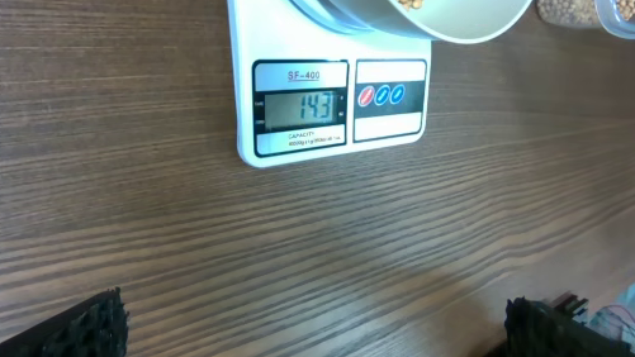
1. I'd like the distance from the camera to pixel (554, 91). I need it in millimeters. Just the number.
444
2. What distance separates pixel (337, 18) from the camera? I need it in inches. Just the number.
9.0
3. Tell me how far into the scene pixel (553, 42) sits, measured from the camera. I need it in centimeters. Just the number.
42.9
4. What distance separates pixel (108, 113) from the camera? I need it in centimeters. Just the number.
20.7
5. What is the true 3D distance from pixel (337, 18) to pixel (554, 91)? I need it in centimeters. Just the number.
33.0
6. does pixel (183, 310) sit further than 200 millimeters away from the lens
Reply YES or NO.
YES.
